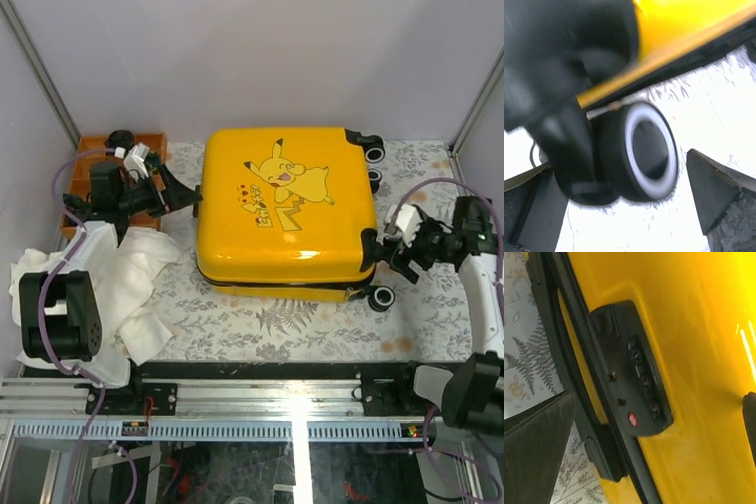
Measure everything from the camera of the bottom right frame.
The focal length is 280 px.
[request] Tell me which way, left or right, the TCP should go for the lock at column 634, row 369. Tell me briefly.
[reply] Left, no doubt.
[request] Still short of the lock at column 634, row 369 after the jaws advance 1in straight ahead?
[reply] Nope.
